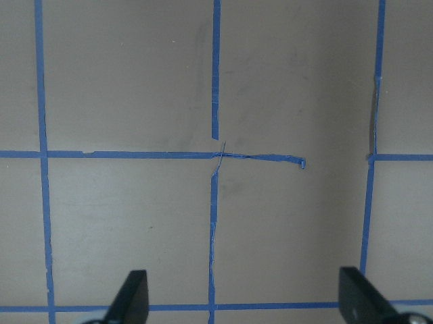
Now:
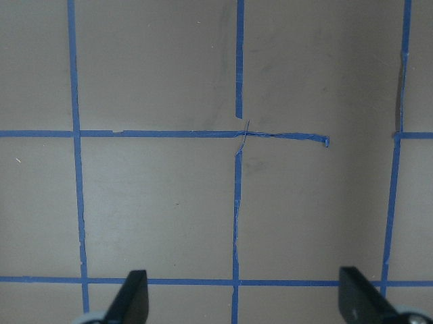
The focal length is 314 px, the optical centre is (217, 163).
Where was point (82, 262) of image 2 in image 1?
[48, 290]
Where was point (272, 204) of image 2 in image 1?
[249, 226]
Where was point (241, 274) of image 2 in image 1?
[217, 298]
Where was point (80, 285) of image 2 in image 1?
[46, 314]
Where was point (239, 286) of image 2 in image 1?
[215, 311]
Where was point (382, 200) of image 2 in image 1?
[357, 221]
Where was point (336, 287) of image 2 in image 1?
[313, 309]
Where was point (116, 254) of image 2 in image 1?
[86, 280]
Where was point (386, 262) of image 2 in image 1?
hidden
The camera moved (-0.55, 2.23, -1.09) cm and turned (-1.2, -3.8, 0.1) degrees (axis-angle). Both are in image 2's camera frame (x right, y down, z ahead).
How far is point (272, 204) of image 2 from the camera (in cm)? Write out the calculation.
Same point in image 1: (249, 226)
Lens distortion: small
Corrected for the turn = (249, 226) rotated by (1.2, 3.8, -0.1) degrees = (270, 220)
Shift in y = 220 − 204 = 16 px
Pixels from centre = 220 − 163 = 57 px
Depth = (focal length × move down − pixels from centre × move ahead) ÷ shift = (314 × 2.23 − 57 × (-1.09)) ÷ 16 = (700.22 − (-62.13)) ÷ 16 = 762.35 ÷ 16 = 47.6 cm
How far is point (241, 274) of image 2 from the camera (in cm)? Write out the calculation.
Same point in image 1: (217, 298)
Lens distortion: small
Corrected for the turn = (217, 298) rotated by (1.2, 3.8, -0.1) degrees = (238, 291)
Shift in y = 291 − 274 = 17 px
Pixels from centre = 291 − 163 = 128 px
Depth = (focal length × move down − pixels from centre × move ahead) ÷ shift = (314 × 2.23 − 128 × (-1.09)) ÷ 17 = (700.22 − (-139.52)) ÷ 17 = 839.74 ÷ 17 = 49.4 cm
